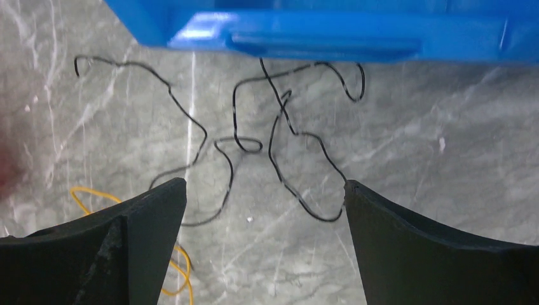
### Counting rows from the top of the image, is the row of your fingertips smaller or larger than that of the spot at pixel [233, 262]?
Smaller.

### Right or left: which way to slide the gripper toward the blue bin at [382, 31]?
Right.

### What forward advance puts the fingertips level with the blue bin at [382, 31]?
About 0.018 meters.

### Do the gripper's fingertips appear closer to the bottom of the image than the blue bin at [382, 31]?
Yes.

